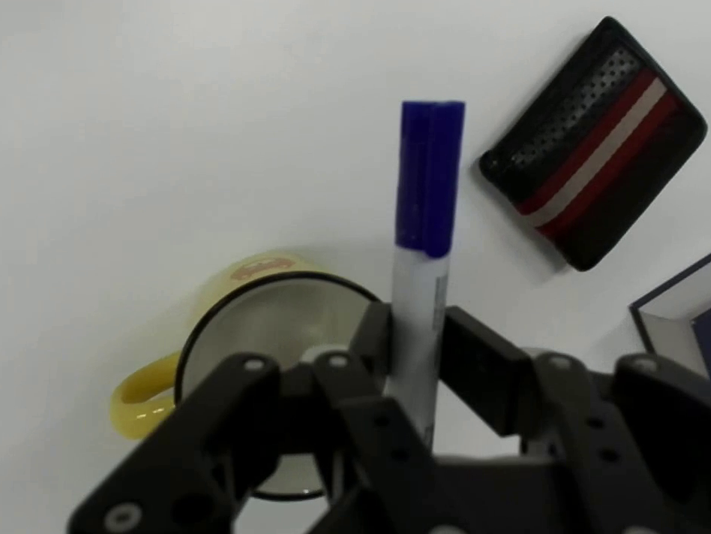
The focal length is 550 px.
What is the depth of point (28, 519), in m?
0.29
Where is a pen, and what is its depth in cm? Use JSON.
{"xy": [432, 119], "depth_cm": 12.7}
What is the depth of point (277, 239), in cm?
28.8
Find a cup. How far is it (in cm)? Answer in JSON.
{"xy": [279, 309], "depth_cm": 25.9}
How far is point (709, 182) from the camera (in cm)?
33.6
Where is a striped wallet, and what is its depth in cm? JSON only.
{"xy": [605, 136], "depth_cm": 28.8}
